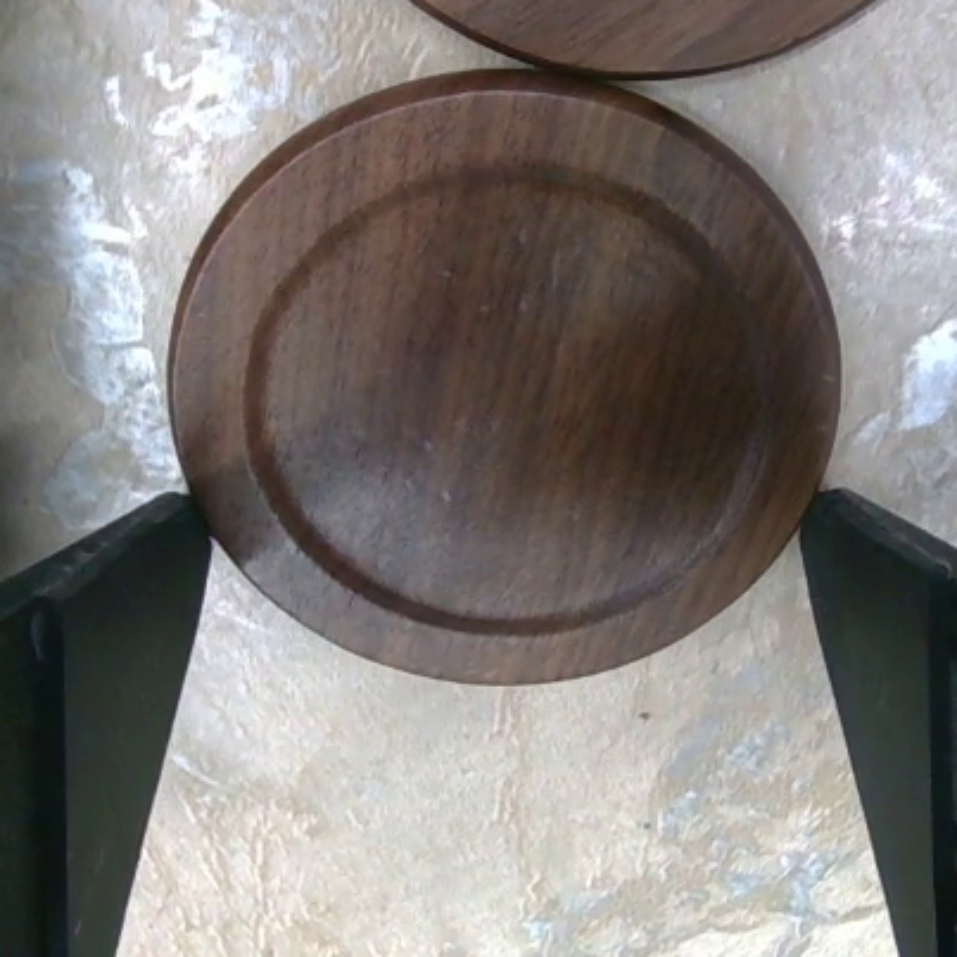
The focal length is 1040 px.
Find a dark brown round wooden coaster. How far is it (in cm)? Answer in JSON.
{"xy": [506, 352], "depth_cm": 13.1}
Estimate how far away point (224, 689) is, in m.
0.167
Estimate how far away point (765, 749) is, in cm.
17.2
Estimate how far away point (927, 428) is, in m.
0.146
